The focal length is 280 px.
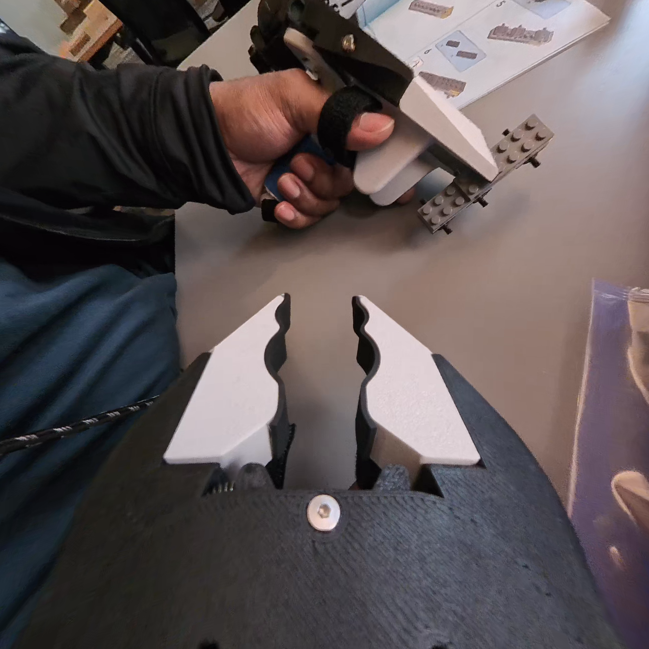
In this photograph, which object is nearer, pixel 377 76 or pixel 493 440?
pixel 493 440

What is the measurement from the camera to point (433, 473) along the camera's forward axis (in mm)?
61

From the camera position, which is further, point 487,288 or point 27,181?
point 27,181

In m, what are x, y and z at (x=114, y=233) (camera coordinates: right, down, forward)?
(-0.200, -0.086, 0.263)

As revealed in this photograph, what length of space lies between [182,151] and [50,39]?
7100 millimetres

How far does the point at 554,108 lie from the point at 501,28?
105 millimetres

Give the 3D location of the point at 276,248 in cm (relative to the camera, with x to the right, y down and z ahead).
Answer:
(-4.3, -6.8, 24.9)

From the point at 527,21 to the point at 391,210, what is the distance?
185 mm

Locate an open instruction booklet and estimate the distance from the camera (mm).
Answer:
[494,40], 222 mm

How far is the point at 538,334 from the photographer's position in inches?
5.66

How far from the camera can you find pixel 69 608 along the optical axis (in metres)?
0.043

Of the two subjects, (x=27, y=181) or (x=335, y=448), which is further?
(x=27, y=181)

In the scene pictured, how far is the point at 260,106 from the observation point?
173 millimetres

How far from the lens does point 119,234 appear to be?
27.0 centimetres

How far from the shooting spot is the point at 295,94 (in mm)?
164

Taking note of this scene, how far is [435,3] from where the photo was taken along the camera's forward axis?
0.871 ft

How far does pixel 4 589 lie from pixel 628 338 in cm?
30.7

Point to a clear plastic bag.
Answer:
(623,421)

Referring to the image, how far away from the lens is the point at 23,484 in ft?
0.451
